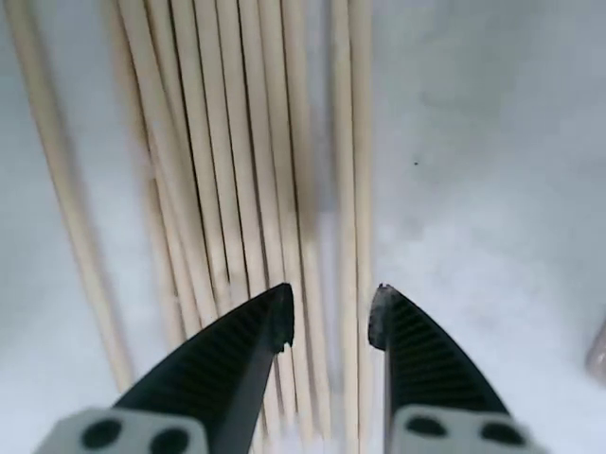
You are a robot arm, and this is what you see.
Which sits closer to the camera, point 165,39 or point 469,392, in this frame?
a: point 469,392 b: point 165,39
a
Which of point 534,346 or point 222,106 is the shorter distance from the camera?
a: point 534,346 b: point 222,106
b
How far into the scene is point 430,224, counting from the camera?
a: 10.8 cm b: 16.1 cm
b
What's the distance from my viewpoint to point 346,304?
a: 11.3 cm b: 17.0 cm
b
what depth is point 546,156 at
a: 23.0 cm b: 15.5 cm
b
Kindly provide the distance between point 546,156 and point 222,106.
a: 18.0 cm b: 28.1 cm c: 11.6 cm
c
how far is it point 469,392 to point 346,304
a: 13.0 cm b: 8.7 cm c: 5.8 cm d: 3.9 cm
b
